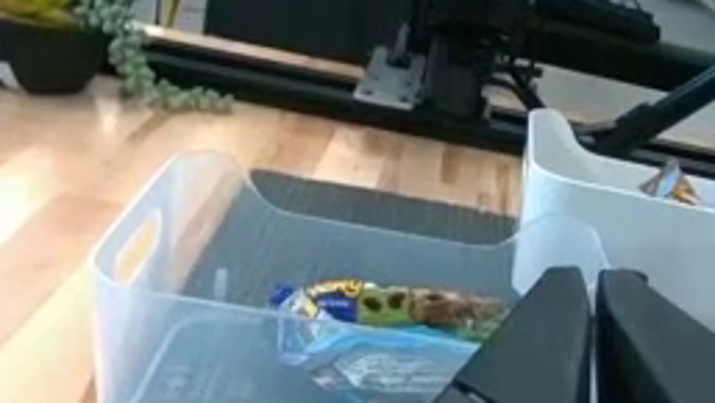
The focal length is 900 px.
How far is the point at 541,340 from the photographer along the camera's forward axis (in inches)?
3.28

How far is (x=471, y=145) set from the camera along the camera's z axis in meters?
0.83

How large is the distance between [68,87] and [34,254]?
296 millimetres

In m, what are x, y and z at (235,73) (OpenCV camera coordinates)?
(-0.111, -0.121, 0.873)

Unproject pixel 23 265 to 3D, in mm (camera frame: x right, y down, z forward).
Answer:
(-179, 34, 534)

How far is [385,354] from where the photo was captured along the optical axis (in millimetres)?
348

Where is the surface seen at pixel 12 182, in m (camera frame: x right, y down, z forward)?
(-0.214, -0.014, 0.614)

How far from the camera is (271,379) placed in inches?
14.25

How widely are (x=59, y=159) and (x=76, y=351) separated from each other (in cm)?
20.9

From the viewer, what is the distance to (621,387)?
84mm

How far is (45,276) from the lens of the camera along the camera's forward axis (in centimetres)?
52.6

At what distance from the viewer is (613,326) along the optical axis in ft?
0.28

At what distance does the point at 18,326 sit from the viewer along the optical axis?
1.594 ft

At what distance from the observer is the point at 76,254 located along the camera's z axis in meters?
0.56
